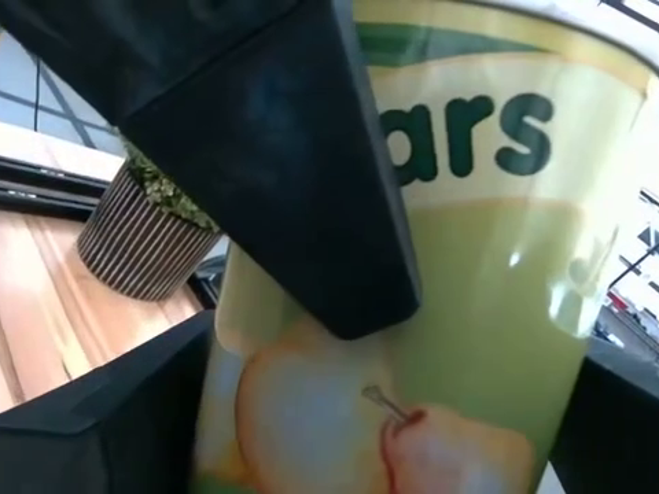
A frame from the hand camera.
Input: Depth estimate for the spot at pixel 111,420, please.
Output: approximately 61 millimetres
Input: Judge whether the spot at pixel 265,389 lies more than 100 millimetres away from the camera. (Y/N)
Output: N
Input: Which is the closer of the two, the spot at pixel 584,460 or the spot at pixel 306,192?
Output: the spot at pixel 306,192
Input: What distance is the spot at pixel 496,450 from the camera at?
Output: approximately 67 millimetres
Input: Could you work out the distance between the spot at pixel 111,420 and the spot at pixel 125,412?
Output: approximately 4 millimetres
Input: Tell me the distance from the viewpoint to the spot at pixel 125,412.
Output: approximately 64 millimetres
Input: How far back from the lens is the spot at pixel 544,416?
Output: approximately 71 millimetres
